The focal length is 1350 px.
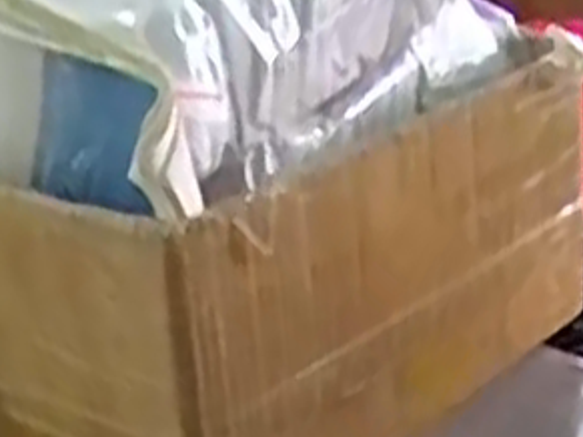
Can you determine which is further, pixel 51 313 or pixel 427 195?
pixel 427 195

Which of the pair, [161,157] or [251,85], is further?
[251,85]

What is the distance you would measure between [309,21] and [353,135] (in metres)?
0.076

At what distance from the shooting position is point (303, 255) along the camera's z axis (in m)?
0.753

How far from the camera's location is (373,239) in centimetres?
82.7

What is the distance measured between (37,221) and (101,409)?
0.106 m

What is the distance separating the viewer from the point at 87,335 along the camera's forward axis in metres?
0.739

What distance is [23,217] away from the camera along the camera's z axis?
0.751 meters

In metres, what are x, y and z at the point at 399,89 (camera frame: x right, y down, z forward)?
(0.070, -0.084, 0.879)

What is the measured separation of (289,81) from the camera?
0.794 m

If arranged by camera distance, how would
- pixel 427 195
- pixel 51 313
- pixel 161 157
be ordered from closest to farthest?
pixel 161 157 < pixel 51 313 < pixel 427 195

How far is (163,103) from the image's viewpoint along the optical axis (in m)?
0.683

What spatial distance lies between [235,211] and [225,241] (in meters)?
0.016

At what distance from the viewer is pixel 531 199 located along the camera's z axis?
927mm

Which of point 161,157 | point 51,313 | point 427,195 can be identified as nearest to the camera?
point 161,157

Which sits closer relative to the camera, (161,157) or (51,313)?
(161,157)

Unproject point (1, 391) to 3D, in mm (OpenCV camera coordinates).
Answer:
(-165, 100, 813)

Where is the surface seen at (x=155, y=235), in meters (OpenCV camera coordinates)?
(-0.066, 0.009, 0.688)

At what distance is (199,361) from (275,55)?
0.183m

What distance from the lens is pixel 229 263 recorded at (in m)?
0.715

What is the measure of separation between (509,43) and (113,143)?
343 mm

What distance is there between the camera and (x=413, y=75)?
0.896 m

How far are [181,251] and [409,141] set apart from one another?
175 millimetres
